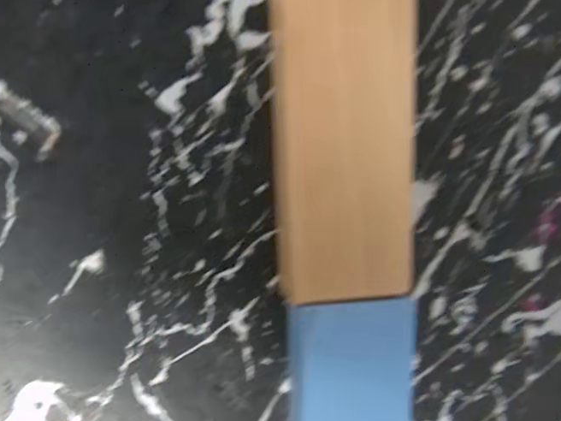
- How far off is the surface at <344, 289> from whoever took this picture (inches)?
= 5.9
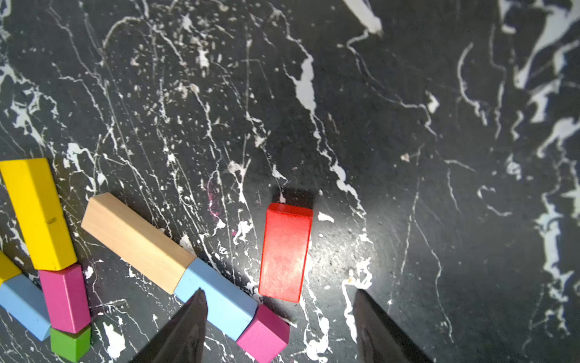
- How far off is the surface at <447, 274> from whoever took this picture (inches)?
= 5.3
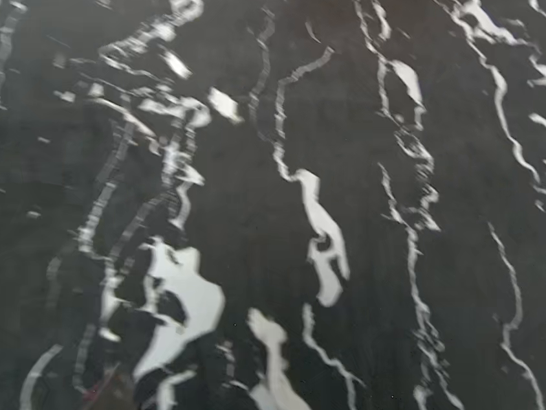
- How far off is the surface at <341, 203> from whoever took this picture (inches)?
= 6.8
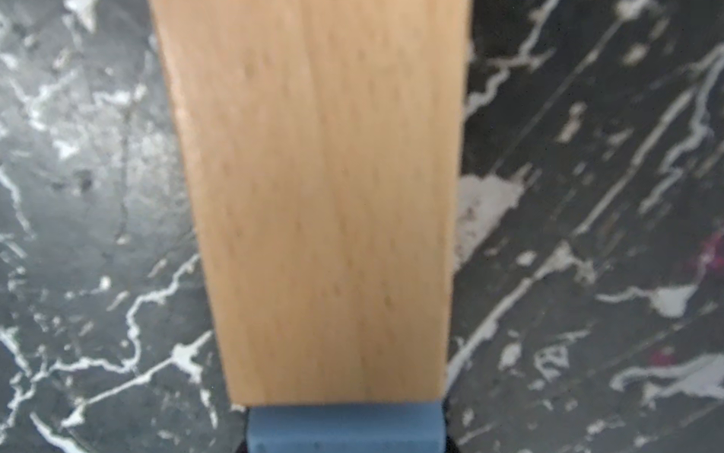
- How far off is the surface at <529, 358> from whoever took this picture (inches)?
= 3.5
